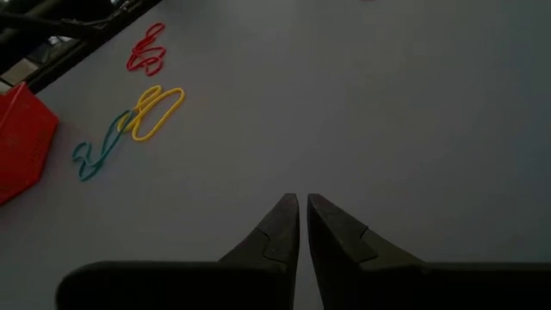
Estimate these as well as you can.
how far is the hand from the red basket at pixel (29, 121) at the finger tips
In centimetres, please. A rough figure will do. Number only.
39

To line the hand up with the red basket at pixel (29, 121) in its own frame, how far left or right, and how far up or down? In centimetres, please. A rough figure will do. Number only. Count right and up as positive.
[-31, -2]

